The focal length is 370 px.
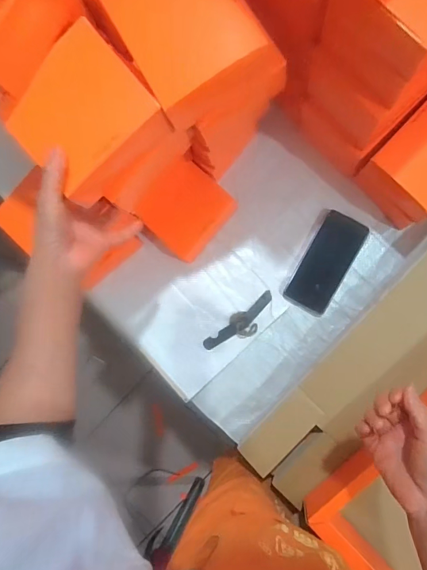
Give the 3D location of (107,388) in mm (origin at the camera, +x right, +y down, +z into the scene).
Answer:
(-375, 377, 1337)

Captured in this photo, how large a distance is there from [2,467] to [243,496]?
38.4 centimetres

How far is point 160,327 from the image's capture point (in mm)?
655

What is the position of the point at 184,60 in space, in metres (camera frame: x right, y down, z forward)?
(-0.031, -0.250, 0.455)

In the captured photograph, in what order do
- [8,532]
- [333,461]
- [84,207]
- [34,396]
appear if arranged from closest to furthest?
[8,532] < [34,396] < [84,207] < [333,461]

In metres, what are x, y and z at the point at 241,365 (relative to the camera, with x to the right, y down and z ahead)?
(0.049, 0.141, 0.633)

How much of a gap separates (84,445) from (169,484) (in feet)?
1.087

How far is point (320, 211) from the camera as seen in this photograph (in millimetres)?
629

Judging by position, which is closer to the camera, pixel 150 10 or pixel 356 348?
pixel 150 10

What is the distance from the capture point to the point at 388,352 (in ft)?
1.864

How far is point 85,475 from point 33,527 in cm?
7.7

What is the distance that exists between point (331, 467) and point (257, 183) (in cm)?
47.7

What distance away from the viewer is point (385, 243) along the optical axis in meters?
0.611

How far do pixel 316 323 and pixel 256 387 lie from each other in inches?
5.90

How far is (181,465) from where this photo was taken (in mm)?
1311

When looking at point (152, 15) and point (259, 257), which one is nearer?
point (152, 15)

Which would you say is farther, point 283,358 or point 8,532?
point 283,358

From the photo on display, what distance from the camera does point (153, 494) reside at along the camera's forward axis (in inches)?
50.46

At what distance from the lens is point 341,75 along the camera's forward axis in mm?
465

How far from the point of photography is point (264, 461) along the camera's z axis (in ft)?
1.864

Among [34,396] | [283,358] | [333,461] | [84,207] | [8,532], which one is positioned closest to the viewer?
[8,532]

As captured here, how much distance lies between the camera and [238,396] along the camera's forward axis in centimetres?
63.1

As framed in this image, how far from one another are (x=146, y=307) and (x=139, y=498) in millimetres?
959
